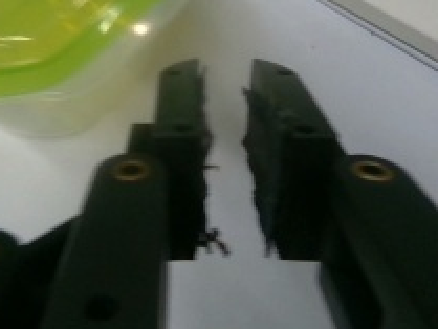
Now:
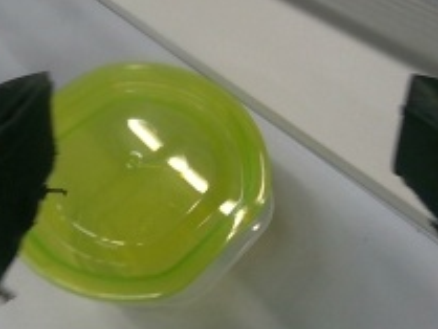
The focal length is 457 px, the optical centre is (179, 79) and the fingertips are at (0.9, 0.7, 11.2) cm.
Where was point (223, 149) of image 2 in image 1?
out of view
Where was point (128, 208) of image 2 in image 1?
[0, 2]
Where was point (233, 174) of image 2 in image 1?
out of view
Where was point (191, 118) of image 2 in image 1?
out of view
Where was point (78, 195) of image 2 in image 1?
out of view
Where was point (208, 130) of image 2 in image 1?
out of view
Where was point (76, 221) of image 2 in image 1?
out of view
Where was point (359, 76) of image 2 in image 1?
out of view
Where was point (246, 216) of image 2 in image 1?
out of view
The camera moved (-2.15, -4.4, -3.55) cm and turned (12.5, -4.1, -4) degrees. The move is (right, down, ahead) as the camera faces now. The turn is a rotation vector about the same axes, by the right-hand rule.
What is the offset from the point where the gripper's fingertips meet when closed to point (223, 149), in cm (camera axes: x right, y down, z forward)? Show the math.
Match in image 1: out of view, so can't triangulate
Estimated depth ≈ 18.9 cm
Right of the camera = (x − centre x) × depth / focal length = (223 − 179) × 18.9 / 457 = 1.8 cm
Down from the camera = (y − centre y) × depth / focal length = (149 − 79) × 18.9 / 457 = 2.9 cm
Offset = (right, down, depth) − fingertips = (1.8, 2.9, 18.9) − (0.9, 0.7, 11.2) = (0.9, 2.2, 7.7) cm
Between the fingers? no
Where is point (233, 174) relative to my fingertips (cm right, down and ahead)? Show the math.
Match in image 1: out of view, so can't triangulate
Estimated depth ≈ 17.9 cm
Right of the camera = (x − centre x) × depth / focal length = (233 − 179) × 17.9 / 457 = 2.1 cm
Down from the camera = (y − centre y) × depth / focal length = (174 − 79) × 17.9 / 457 = 3.7 cm
Offset = (right, down, depth) − fingertips = (2.1, 3.7, 17.9) − (0.9, 0.7, 11.2) = (1.2, 3.0, 6.7) cm
Between the fingers? no
